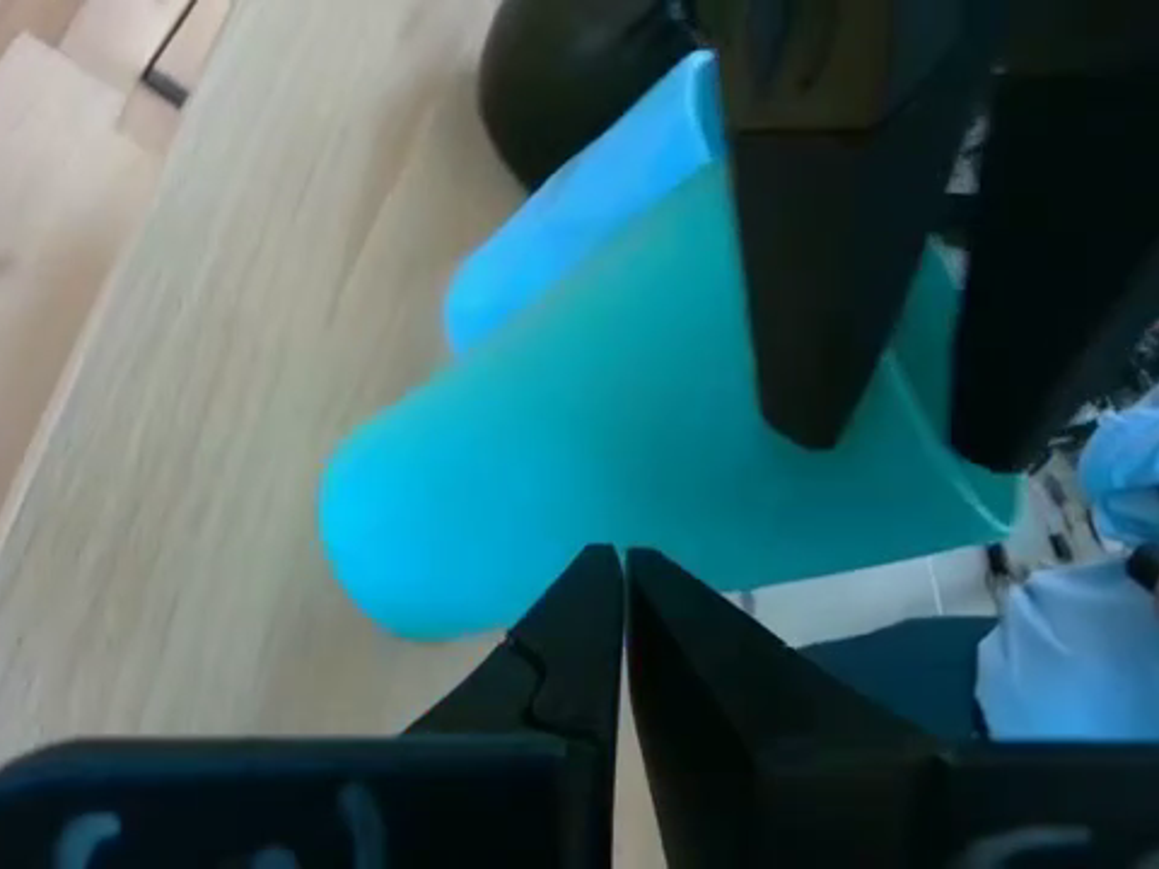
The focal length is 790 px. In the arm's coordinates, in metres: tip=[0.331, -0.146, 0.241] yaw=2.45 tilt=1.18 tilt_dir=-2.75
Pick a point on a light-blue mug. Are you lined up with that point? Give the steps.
Light-blue mug: pixel (595, 167)
Going straight down, the gripper lands at: (284, 696)
Error right in the image ≈ 0.012 m
Error up in the image ≈ 0.115 m
Image right, in the arm's axes = (cos(yaw), sin(yaw)) = (cos(2.45), sin(2.45)) = (-0.770, 0.638)
Image up, in the arm's axes = (-sin(yaw), cos(yaw)) = (-0.638, -0.770)
Move = error right · image right + error up · image up = 0.012 · (-0.770, 0.638) + 0.115 · (-0.638, -0.770) = (-0.083, -0.081) m
New position = tip + move = (0.331, -0.146) + (-0.083, -0.081) = (0.248, -0.227) m
Length of the move = √((-0.083)² + (-0.081)²) = 0.116 m
Lined up (within 0.02 m)? 0.116 ≥ 0.02, so no
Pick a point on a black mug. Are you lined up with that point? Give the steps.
Black mug: pixel (558, 71)
Going straight down, the gripper lands at: (284, 696)
Error right in the image ≈ 0.024 m
Error up in the image ≈ 0.199 m
Image right, in the arm's axes = (cos(yaw), sin(yaw)) = (cos(2.45), sin(2.45)) = (-0.770, 0.638)
Image up, in the arm's axes = (-sin(yaw), cos(yaw)) = (-0.638, -0.770)
Move = error right · image right + error up · image up = 0.024 · (-0.770, 0.638) + 0.199 · (-0.638, -0.770) = (-0.145, -0.138) m
New position = tip + move = (0.331, -0.146) + (-0.145, -0.138) = (0.186, -0.284) m
Length of the move = √((-0.145)² + (-0.138)²) = 0.200 m
Lined up (within 0.02 m)? 0.200 ≥ 0.02, so no
